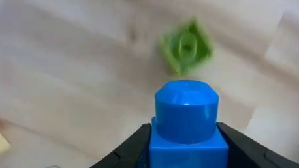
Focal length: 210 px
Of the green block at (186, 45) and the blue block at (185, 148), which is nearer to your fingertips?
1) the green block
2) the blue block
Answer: 2
